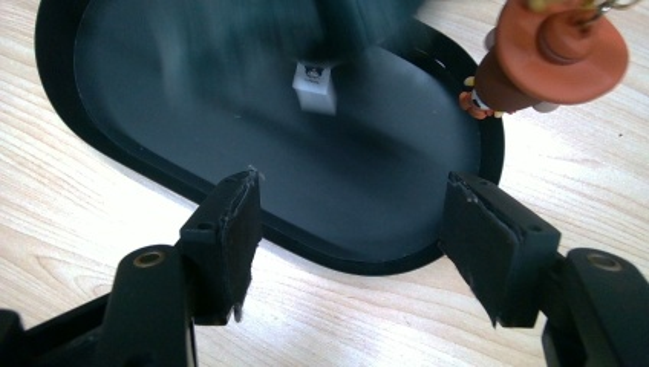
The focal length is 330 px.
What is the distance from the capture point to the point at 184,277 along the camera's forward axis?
6.4cm

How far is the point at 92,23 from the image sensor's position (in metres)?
0.230

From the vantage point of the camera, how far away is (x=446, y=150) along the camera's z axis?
218 millimetres

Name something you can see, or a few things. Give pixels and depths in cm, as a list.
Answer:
- orange-brown hat [547, 58]: 12.1 cm

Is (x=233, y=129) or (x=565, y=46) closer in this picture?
(x=565, y=46)

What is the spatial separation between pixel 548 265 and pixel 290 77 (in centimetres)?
19.0

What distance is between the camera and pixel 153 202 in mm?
228

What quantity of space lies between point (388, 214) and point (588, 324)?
0.165 meters

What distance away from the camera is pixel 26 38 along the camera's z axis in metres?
0.235

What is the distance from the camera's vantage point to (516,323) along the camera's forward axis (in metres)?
0.075

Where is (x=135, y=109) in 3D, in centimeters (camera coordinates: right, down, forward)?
(-13.0, -5.1, 22.8)

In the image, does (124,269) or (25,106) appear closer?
(124,269)

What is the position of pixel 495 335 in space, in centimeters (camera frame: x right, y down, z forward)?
(11.2, 10.0, 21.7)

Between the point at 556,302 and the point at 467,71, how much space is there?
17.5 centimetres

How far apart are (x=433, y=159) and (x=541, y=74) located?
10.0 centimetres

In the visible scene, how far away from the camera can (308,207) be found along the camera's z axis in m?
0.222

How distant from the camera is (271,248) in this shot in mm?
224

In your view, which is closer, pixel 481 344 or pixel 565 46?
pixel 565 46
